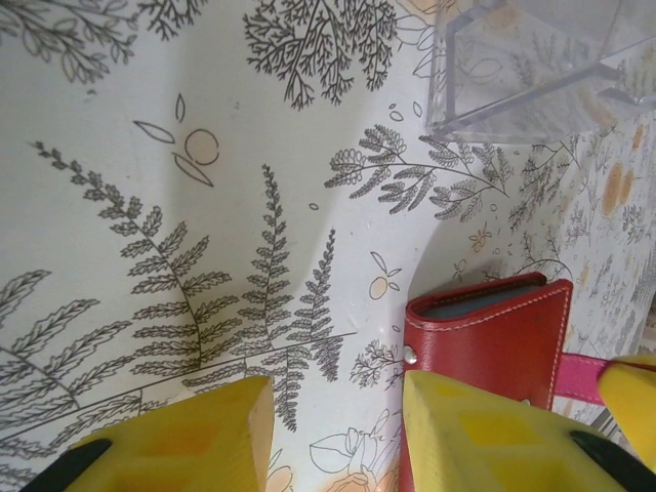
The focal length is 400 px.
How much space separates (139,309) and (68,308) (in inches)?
0.50

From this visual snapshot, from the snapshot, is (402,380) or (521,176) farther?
(521,176)

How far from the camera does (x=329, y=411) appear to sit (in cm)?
13.0

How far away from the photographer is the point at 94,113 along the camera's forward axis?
68 millimetres

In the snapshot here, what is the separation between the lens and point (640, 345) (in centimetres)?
57.6

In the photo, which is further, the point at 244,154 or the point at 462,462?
the point at 244,154

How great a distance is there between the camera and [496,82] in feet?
0.487

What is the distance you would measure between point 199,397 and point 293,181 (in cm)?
5.3

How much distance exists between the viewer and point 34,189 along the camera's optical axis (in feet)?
0.213

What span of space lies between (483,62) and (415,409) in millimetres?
121

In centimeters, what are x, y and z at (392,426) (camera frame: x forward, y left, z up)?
(15.8, -2.4, -7.2)

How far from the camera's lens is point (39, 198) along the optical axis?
0.066 m

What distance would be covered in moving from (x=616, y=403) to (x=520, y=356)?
0.176ft

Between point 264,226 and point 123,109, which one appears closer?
point 123,109

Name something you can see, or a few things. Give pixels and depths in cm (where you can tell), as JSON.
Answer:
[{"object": "clear plastic box", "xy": [533, 62]}, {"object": "holder", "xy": [492, 333], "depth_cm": 14.0}]

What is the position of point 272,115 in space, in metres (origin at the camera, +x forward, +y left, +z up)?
(0.091, 0.014, 0.030)

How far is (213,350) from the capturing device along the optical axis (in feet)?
0.312

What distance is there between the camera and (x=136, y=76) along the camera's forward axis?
0.071 metres
